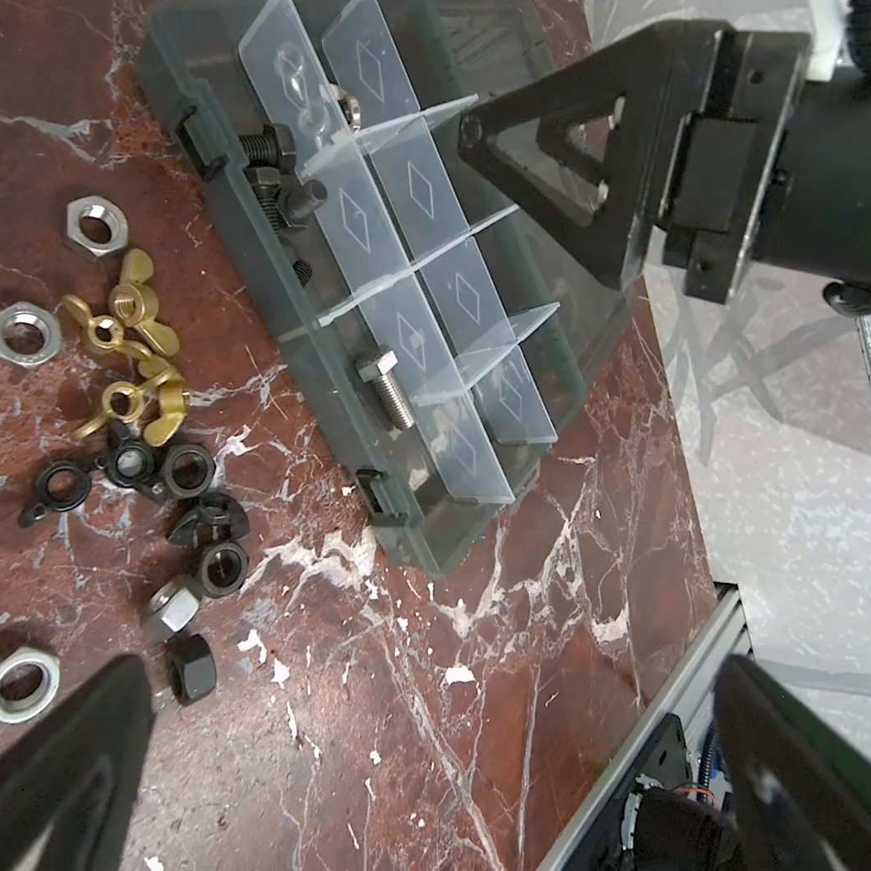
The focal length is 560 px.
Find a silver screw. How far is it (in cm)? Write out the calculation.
Pixel: (377, 368)
Opposite edges: (372, 358), (415, 423)
Size in pixels = sqrt((415 - 372)^2 + (423 - 358)^2) = 78 px
Real size: about 5.0 cm
Depth = focal length * real size / size in pixels = 560 * 5.0 / 78 = 35.9 cm
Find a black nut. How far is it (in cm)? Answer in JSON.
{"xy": [190, 648], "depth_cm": 24.6}
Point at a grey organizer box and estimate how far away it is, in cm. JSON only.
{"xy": [482, 282], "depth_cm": 36.4}
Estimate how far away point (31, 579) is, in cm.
22.5
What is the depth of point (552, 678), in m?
0.434
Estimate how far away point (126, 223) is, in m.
0.257
